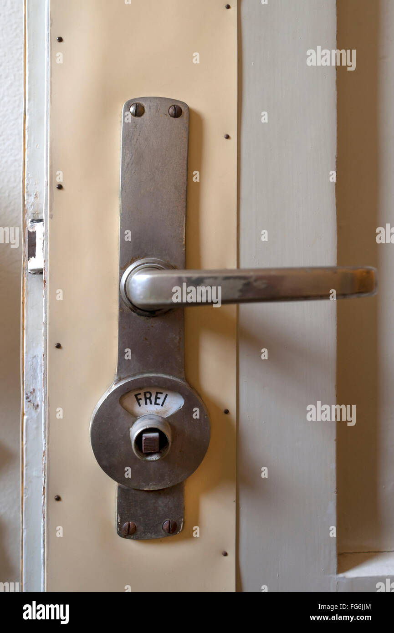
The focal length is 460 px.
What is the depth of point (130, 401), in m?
0.269
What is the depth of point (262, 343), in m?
0.283
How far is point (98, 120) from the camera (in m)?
0.263
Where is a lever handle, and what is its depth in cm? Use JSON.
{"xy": [238, 285], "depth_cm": 21.8}
